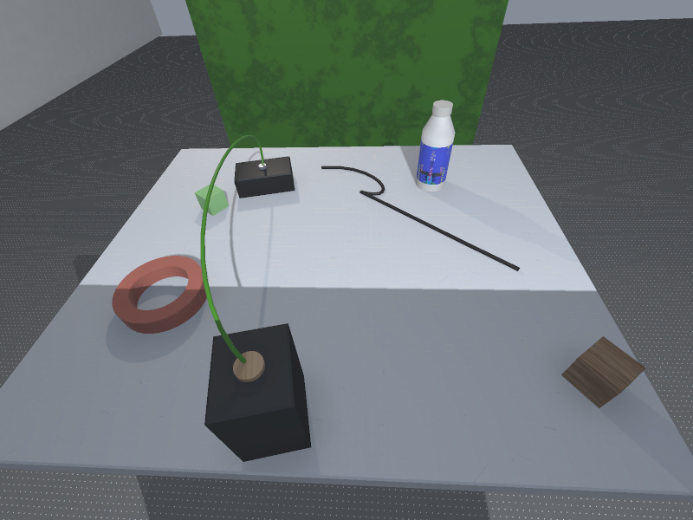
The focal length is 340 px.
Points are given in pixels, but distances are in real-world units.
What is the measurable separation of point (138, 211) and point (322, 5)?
24.51 inches

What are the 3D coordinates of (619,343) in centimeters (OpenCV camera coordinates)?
(31.9, 9.7, 39.3)

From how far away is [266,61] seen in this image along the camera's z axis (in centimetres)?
87.7

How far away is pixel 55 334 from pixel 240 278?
0.780ft

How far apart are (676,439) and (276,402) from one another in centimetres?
38.1

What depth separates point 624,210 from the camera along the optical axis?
166.1 centimetres

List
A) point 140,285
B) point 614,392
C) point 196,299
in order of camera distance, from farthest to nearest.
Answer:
point 140,285 > point 196,299 > point 614,392

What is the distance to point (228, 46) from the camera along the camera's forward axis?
0.855m

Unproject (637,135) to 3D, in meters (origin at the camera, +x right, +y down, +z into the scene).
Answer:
(1.854, -0.793, 2.150)

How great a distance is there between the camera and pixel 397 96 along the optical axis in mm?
925

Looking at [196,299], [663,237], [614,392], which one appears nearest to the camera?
[614,392]

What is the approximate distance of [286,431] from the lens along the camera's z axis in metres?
0.284

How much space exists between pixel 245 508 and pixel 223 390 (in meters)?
0.867

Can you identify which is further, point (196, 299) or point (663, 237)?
point (663, 237)

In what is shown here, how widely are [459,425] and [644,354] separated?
4.002ft

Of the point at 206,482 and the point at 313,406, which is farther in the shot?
the point at 206,482

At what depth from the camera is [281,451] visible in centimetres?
32.2

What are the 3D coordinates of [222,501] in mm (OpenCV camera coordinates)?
(-335, 651, 910)

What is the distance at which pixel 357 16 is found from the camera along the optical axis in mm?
796

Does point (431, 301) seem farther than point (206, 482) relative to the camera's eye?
No

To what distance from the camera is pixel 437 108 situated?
516 mm

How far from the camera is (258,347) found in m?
0.284

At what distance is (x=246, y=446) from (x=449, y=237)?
39.1 centimetres
